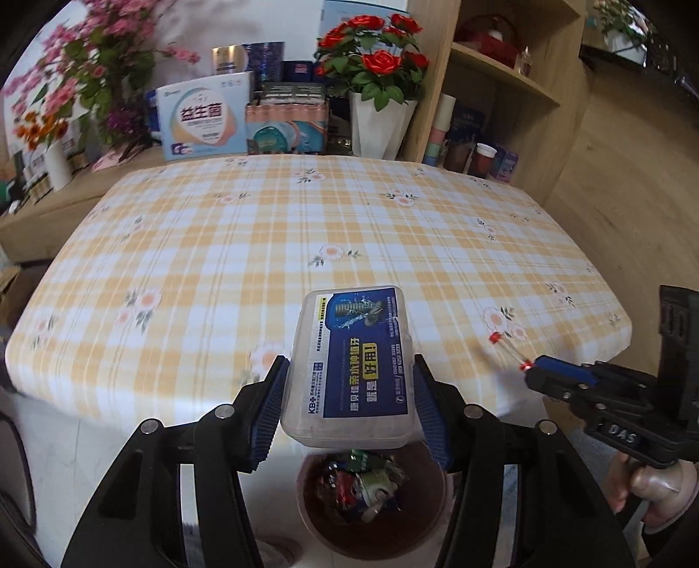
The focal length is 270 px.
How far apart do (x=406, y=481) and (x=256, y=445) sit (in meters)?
0.577

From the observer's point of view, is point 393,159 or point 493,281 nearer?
point 493,281

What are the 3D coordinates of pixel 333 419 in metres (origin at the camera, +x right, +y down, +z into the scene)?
(-0.005, 0.050, 0.096)

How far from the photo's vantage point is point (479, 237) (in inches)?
16.93

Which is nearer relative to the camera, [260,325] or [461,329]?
[260,325]

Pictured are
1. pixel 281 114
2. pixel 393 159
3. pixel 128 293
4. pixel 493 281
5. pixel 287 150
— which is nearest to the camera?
pixel 128 293

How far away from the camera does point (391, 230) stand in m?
0.397

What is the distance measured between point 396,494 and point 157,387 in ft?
1.758

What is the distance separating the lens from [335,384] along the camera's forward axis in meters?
0.104

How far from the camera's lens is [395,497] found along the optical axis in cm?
46.0

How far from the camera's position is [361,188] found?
480mm

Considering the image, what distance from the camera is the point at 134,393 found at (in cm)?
18.1

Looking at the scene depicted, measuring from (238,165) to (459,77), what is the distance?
2.756 feet

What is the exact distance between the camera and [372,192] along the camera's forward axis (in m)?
0.474

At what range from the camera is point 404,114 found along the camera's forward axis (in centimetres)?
54.9

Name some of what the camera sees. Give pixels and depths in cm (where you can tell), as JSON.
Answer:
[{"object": "yellow plaid flowered cloth", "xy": [305, 244], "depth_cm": 34.8}, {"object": "brown trash bin", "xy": [371, 502]}, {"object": "blue label", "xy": [354, 362], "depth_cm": 10.9}, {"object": "lighter", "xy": [563, 375], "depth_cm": 14.0}]

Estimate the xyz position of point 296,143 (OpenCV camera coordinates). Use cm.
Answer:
(-12.2, -35.5, 57.1)

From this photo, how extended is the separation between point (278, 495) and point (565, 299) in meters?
0.504
